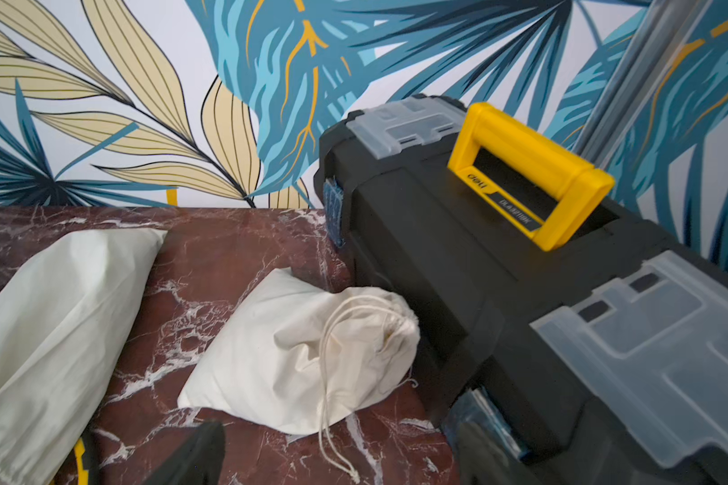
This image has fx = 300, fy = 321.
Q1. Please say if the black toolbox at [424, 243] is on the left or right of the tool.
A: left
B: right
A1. B

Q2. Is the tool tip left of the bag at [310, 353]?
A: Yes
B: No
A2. B

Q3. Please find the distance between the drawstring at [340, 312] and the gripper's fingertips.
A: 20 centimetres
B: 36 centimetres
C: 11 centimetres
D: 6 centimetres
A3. A

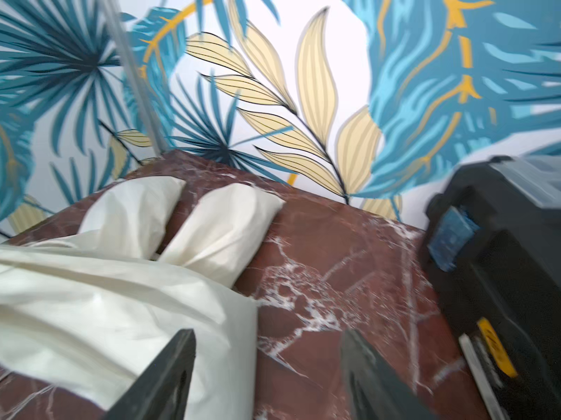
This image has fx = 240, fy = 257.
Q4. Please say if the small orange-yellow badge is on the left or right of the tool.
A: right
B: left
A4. A

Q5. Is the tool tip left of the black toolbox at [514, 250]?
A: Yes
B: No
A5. A

